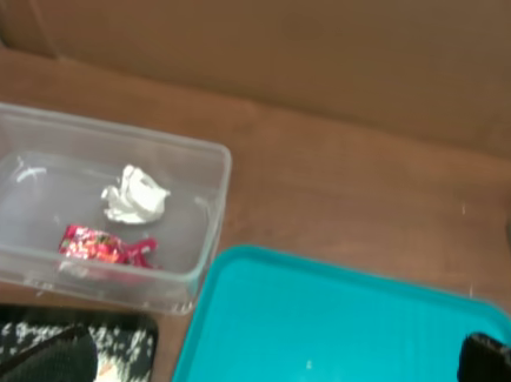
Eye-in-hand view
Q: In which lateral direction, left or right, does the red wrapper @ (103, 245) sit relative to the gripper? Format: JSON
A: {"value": "left"}
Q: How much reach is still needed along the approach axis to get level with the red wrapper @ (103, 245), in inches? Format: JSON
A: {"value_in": 13.0}
